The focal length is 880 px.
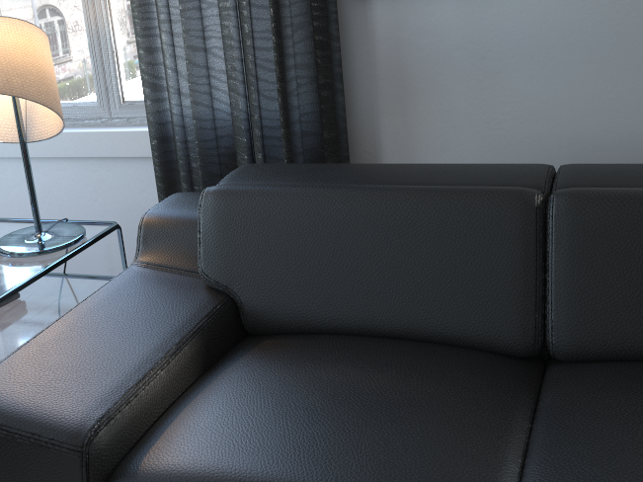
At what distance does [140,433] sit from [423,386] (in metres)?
0.50

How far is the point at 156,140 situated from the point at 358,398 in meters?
1.28

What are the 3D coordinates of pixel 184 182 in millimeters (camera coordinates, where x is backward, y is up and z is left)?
(-2569, 174, 407)

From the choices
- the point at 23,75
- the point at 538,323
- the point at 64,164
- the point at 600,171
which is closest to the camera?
the point at 538,323

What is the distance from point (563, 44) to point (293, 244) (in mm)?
908

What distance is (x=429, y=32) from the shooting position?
2.29 meters

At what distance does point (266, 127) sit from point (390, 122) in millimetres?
344

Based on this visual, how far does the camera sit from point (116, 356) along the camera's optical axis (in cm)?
164

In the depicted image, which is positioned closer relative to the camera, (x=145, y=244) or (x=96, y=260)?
(x=145, y=244)

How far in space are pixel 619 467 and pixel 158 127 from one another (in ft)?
5.41

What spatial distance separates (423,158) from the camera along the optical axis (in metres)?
2.42

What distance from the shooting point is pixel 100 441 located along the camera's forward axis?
1.43 metres

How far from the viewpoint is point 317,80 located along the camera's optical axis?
2362 mm

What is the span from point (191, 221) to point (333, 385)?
0.62 meters

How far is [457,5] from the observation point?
2.25 m

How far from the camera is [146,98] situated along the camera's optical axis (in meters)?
2.50

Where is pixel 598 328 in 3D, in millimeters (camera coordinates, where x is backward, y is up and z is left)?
(-1647, -156, -500)

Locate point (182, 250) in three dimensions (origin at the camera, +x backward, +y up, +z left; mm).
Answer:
(-2011, -22, 321)

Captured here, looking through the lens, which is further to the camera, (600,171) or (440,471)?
(600,171)

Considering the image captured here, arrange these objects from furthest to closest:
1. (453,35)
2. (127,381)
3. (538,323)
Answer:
(453,35) > (538,323) > (127,381)

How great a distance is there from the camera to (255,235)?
186cm

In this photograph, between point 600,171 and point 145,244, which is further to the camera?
point 145,244

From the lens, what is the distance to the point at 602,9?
7.04 ft
